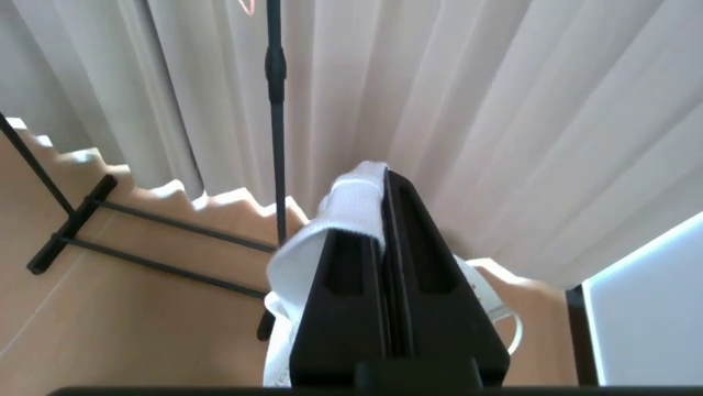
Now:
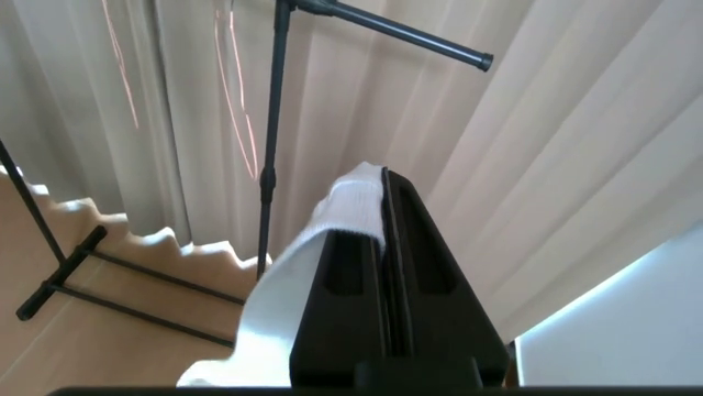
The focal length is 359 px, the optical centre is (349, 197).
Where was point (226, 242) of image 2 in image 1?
[244, 189]
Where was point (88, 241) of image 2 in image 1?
[97, 191]
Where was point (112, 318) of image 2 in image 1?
[128, 270]
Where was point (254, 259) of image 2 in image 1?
[273, 205]
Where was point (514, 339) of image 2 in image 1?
[581, 283]
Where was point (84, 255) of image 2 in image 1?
[94, 206]
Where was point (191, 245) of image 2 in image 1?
[206, 195]
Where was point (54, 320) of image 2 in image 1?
[68, 274]
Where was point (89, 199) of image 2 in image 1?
[95, 149]
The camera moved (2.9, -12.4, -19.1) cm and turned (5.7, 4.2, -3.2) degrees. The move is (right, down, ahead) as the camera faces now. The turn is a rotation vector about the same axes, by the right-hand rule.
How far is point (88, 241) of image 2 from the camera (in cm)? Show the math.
Same point in image 1: (97, 191)
Lens distortion: small
With the camera's turn undone = (97, 191) rotated by (-5.7, -4.2, 3.2) degrees = (55, 212)
Shift in x = 55 − 88 = -33 px
Pixels from centre = 55 − 349 = -294 px
Depth = (focal length × move right − pixels from centre × move ahead) ÷ shift = (359 × 2.9 − (-294) × (-19.1)) ÷ (-33) = (1041.1 − 5615.4) ÷ (-33) = -4574.3 ÷ (-33) = 138.6 cm
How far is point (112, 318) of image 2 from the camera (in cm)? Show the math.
Same point in image 1: (128, 270)
Lens distortion: small
With the camera's turn undone = (128, 270) rotated by (-5.7, -4.2, 3.2) degrees = (79, 299)
Shift in x = 79 − 112 = -33 px
Pixels from centre = 79 − 349 = -270 px
Depth = (focal length × move right − pixels from centre × move ahead) ÷ shift = (359 × 2.9 − (-270) × (-19.1)) ÷ (-33) = (1041.1 − 5157) ÷ (-33) = -4115.9 ÷ (-33) = 124.7 cm
